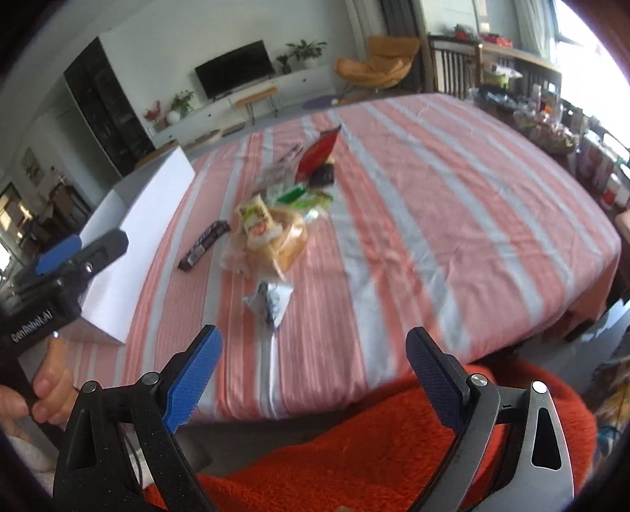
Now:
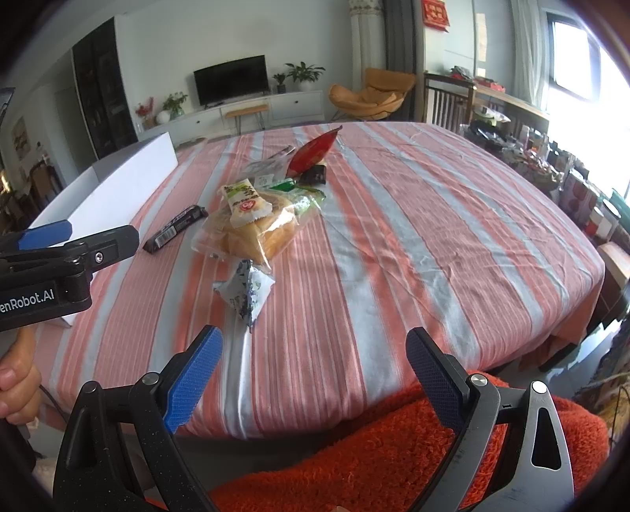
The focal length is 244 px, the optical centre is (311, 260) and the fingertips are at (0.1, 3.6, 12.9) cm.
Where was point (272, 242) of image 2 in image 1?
[287, 254]
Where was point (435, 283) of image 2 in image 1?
[434, 280]
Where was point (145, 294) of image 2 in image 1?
[186, 308]
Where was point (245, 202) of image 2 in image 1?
[257, 227]
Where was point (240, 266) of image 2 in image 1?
[260, 287]
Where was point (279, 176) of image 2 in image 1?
[289, 183]
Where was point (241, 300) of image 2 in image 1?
[265, 312]
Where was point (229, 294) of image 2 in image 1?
[256, 307]
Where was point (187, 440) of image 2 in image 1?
[231, 424]
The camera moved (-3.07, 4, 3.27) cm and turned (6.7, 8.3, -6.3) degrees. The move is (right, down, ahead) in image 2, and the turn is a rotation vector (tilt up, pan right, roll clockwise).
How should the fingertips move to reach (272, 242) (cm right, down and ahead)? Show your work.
In image 1: (287, 254)
Lens distortion: small
Without the rotation = (287, 254) rotated by (-6.7, -8.3, 6.3) degrees = (250, 278)
Disparity in y = 278 - 242 = 36 px
Pixels from centre = 278 - 260 = 18 px
Depth = (focal length × move down - pixels from centre × move ahead) / disparity = (244 × 4 - 18 × 3.27) / 36 = (976 - 58.86) / 36 = 917.14 / 36 = 25.5 cm
Right of the camera = (x - centre x) × depth / focal length = (272 - 311) × 25.5 / 244 = -4.1 cm
Down from the camera = (y - centre y) × depth / focal length = (242 - 260) × 25.5 / 244 = -1.9 cm
Offset = (right, down, depth) - fingertips = (-4.1, -1.9, 25.5) - (0.1, 3.6, 12.9) = (-4.2, -5.5, 12.6) cm
Between the fingers? no
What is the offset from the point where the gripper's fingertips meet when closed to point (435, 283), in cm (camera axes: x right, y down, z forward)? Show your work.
In image 1: (434, 280)
Lens distortion: small
Without the rotation = (434, 280) rotated by (-6.7, -8.3, 6.3) degrees = (390, 318)
Disparity in x = 390 - 435 = -45 px
Pixels from centre = 390 - 311 = 79 px
Depth = (focal length × move right - pixels from centre × move ahead) / disparity = (244 × (-3.07) - 79 × 3.27) / (-45) = (-749.08 - 258.33) / (-45) = -1007.41 / (-45) = 22.4 cm
Right of the camera ≈ 12.6 cm
Down from the camera ≈ 2.3 cm
Offset = (right, down, depth) - fingertips = (12.6, 2.3, 22.4) - (0.1, 3.6, 12.9) = (12.5, -1.3, 9.5) cm
Between the fingers? no
